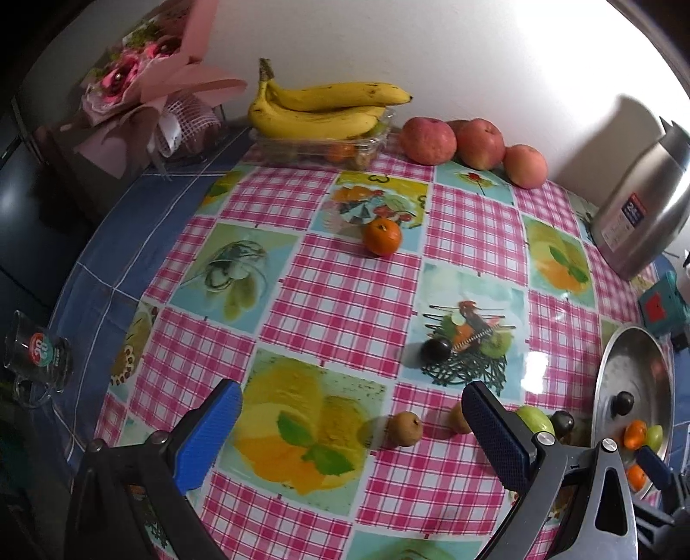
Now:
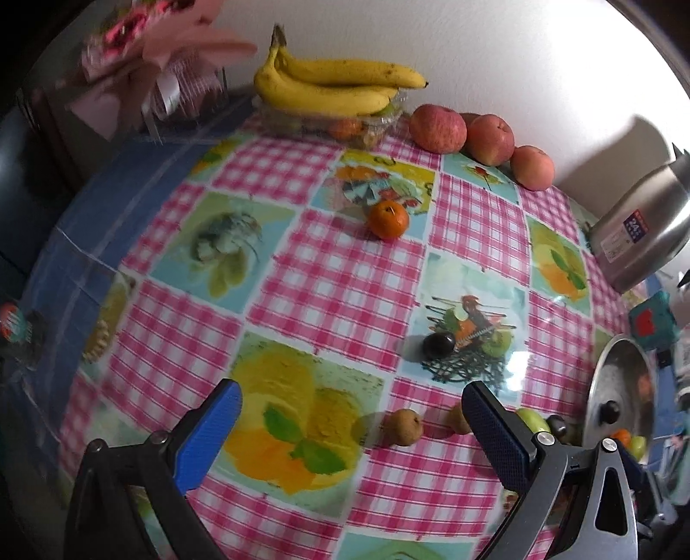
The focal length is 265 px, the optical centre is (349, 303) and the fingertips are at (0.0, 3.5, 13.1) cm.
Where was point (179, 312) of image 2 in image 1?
[198, 334]
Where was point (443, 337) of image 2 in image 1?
[439, 343]
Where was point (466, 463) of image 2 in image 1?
[470, 462]
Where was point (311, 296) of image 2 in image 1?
[315, 313]
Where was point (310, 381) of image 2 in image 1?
[318, 390]
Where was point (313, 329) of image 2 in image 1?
[318, 343]
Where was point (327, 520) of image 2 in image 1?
[337, 519]
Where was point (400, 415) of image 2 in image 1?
[400, 418]
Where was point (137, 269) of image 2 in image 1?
[158, 298]
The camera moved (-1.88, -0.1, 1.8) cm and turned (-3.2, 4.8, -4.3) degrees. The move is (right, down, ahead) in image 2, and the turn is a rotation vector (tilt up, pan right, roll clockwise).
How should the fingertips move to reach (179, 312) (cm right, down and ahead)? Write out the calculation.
Same point in image 1: (198, 334)
Lens distortion: too large to triangulate
Estimated depth: about 19.5 cm
Right of the camera: about -14.7 cm
Down from the camera: about 0.7 cm
Offset = (right, down, depth) - fingertips = (-14.7, 0.7, 19.5) - (0.0, 3.5, 13.1) = (-14.7, -2.8, 6.4) cm
Would the fingertips close on that exact spot? no
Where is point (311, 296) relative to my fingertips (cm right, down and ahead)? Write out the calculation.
Same point in image 1: (315, 313)
Lens distortion: small
With the camera's turn undone = (315, 313) rotated by (3.2, -4.8, 4.3) degrees = (292, 295)
Parallax in x = 292 - 311 = -19 px
Pixels from centre = 292 - 349 = -57 px
Depth = (focal length * move right - pixels from centre * move ahead) / parallax = (265 * (-1.88) - (-57) * 1.8) / (-19) = (-498.2 - (-102.6)) / (-19) = -395.6 / (-19) = 20.8 cm
Right of the camera = (x - centre x) * depth / focal length = (311 - 349) * 20.8 / 265 = -3.0 cm
Down from the camera = (y - centre y) * depth / focal length = (296 - 303) * 20.8 / 265 = -0.5 cm
Offset = (right, down, depth) - fingertips = (-3.0, -0.5, 20.8) - (0.0, 3.5, 13.1) = (-3.0, -4.0, 7.7) cm
Would the fingertips close on that exact spot? no
